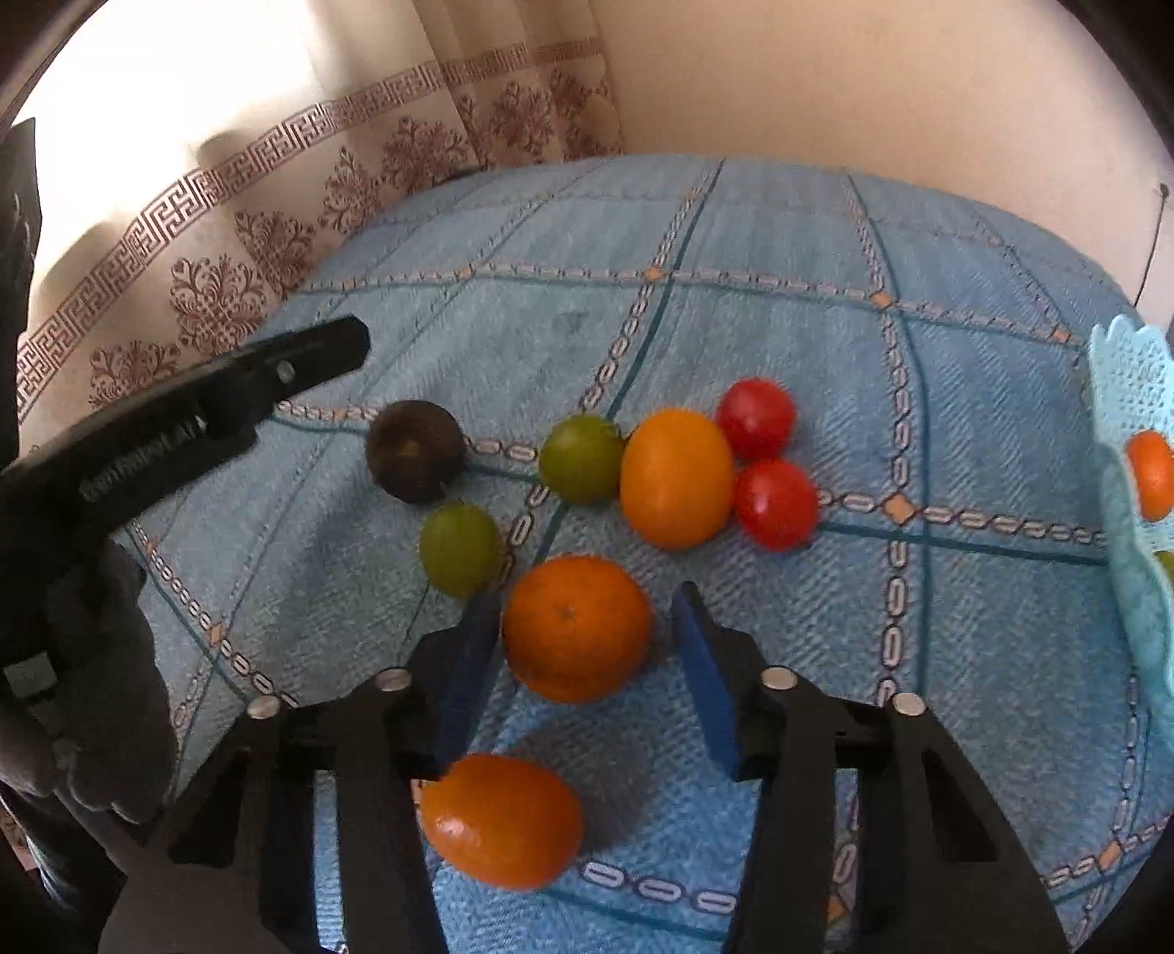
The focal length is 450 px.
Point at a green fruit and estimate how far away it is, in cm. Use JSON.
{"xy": [580, 455], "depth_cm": 14.1}
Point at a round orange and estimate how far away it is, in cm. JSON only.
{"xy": [577, 624], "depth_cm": 9.9}
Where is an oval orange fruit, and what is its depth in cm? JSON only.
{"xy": [503, 820], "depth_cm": 7.7}
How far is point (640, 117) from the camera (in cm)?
81.1
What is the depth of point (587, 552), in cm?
14.4
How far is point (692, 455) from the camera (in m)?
0.124
